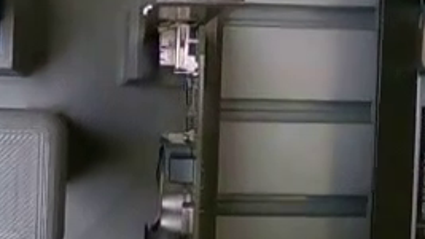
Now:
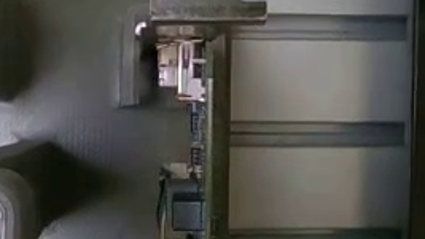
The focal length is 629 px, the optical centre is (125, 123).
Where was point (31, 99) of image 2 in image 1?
[46, 75]
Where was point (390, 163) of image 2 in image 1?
[358, 137]
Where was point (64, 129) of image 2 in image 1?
[74, 103]
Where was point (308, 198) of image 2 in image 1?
[286, 167]
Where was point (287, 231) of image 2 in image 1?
[268, 196]
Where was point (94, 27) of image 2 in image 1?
[101, 13]
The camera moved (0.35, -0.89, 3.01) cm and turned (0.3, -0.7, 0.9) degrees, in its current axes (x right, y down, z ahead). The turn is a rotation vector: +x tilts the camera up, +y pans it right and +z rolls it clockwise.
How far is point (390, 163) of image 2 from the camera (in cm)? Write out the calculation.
Match in image 1: (358, 137)
Lens distortion: small
Corrected for the turn = (358, 137) rotated by (-0.3, 0.7, -0.9) degrees = (367, 137)
Shift in y = 137 - 163 = -26 px
Pixels from centre = 137 - 123 = 14 px
Depth = (focal length * move down - pixels from centre * move ahead) / shift = (629 * (-0.89) - 14 * 3.01) / (-26) = (-559.81 - 42.14) / (-26) = -601.95 / (-26) = 23.2 cm
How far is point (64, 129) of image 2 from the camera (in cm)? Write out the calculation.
Match in image 1: (74, 103)
Lens distortion: small
Corrected for the turn = (74, 103) rotated by (-0.3, 0.7, -0.9) degrees = (81, 107)
Shift in y = 107 - 129 = -22 px
Pixels from centre = 107 - 123 = -16 px
Depth = (focal length * move down - pixels from centre * move ahead) / shift = (629 * (-0.89) - (-16) * 3.01) / (-22) = (-559.81 - (-48.16)) / (-22) = -511.65 / (-22) = 23.3 cm
